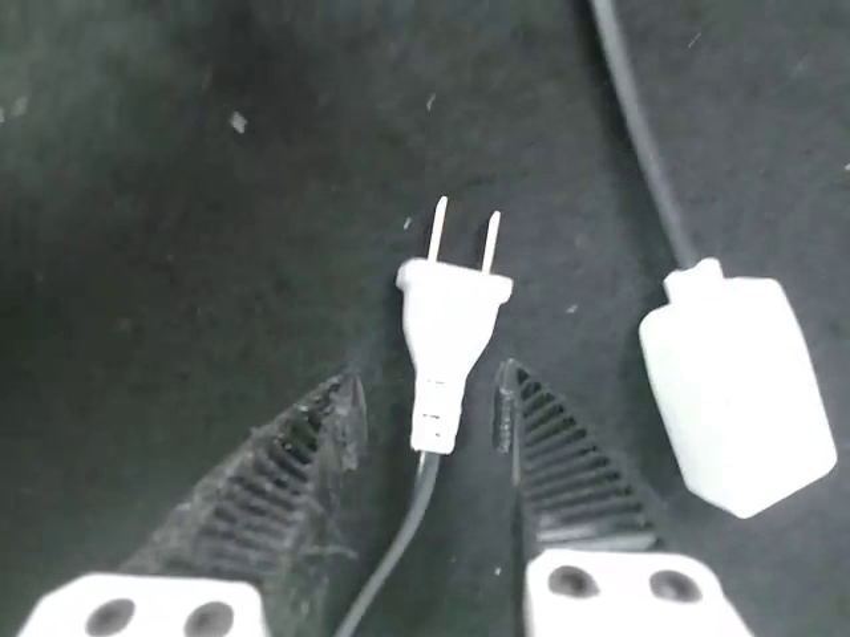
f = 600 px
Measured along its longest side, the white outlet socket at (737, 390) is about 6 cm.
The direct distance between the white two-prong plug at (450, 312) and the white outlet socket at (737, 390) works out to 7 cm.
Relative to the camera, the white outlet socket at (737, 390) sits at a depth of 13 cm.
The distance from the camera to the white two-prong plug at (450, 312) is 12 cm.
